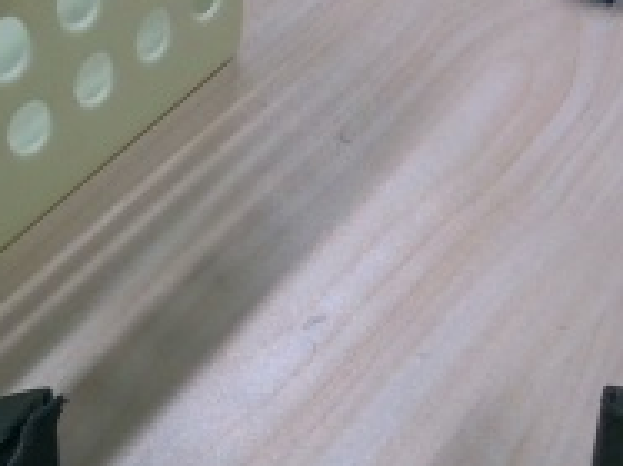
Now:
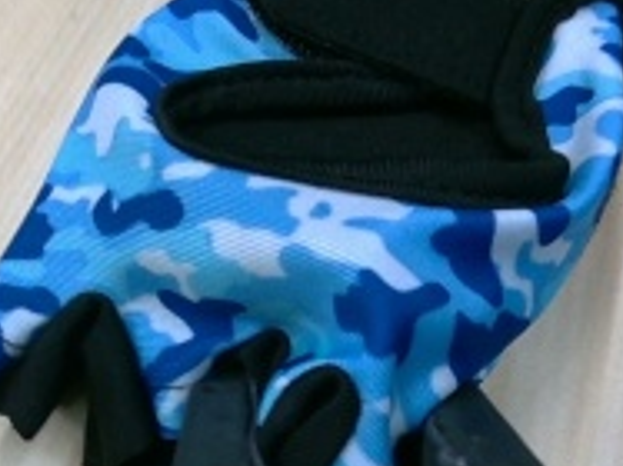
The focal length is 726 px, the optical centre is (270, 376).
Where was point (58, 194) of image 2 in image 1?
out of view
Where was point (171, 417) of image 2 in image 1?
out of view
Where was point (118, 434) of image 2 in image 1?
out of view
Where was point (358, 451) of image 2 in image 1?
out of view
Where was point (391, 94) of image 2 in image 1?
out of view
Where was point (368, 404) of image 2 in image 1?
out of view
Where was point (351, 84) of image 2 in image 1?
out of view
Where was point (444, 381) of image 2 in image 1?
out of view
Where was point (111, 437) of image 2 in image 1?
out of view
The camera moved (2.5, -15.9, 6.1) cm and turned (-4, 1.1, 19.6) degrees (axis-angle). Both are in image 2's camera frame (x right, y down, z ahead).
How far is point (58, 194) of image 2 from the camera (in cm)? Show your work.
Match in image 1: out of view, so can't triangulate
Depth by eye ≈ 9.6 cm
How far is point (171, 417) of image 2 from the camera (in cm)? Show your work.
Match in image 1: out of view, so can't triangulate
Depth by eye ≈ 9.1 cm
